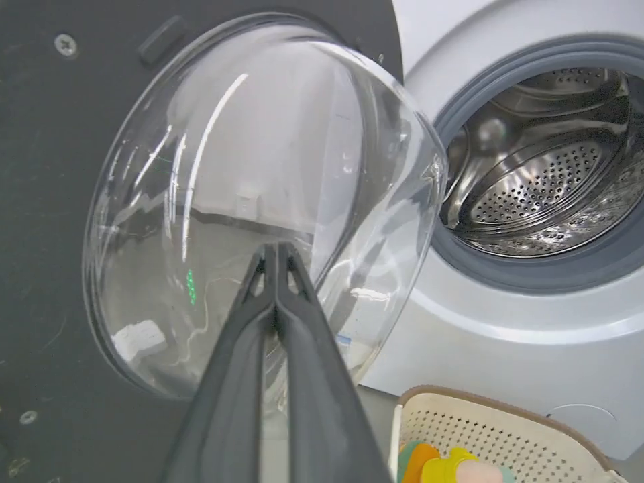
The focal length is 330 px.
(1) The drum at x=549, y=180 is how far from the camera, in centimeters? Leave out the unit.
Solution: 77.0
(2) Estimate the distance from the camera to the point at x=410, y=424. I need it in centimeters. Leave out the unit.
Solution: 54.1
(3) The point at x=443, y=360 from the drum at x=549, y=180, distance, in centimeters? Leave out the unit.
Solution: 48.1
(4) Hey, which is nearer the camera, the point at x=494, y=33 or the point at x=443, y=360?
Solution: point at x=494, y=33
(5) Which has more distance from the camera: the point at x=608, y=406 or the point at x=613, y=284?
Solution: point at x=608, y=406
